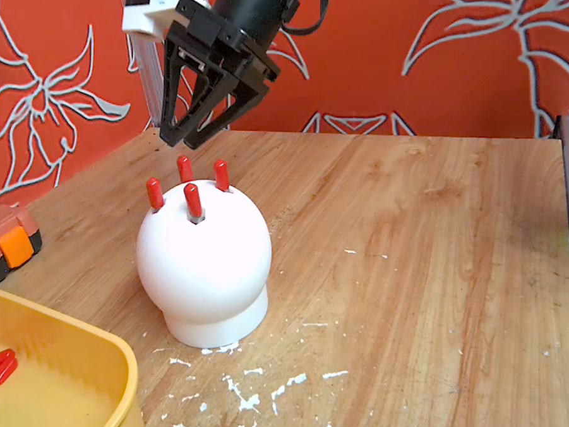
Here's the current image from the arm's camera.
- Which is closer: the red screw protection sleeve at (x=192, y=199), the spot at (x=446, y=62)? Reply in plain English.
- I'd say the red screw protection sleeve at (x=192, y=199).
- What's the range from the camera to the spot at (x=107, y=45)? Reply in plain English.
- Somewhere near 84.8 cm.
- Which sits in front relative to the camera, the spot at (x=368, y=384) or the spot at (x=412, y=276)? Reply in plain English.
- I'd say the spot at (x=368, y=384).
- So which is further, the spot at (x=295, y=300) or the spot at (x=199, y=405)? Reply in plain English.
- Probably the spot at (x=295, y=300).
